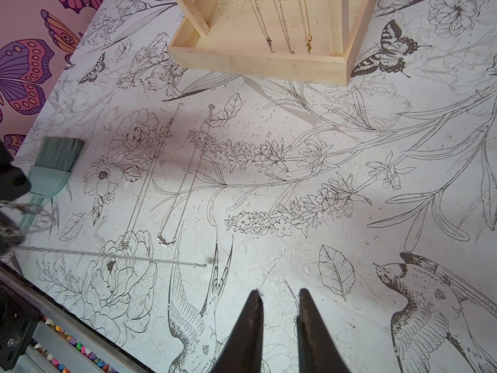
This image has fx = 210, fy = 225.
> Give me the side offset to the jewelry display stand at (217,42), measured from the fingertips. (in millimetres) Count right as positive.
-109
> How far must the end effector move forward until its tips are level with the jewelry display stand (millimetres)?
375
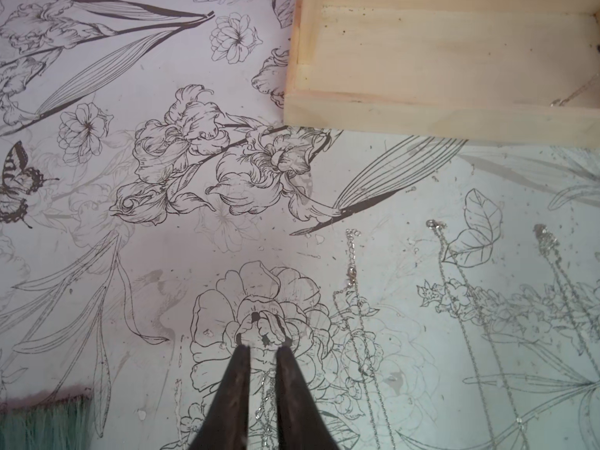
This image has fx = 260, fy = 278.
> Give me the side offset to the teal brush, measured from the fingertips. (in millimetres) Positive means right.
-144
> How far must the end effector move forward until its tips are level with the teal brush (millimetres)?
33
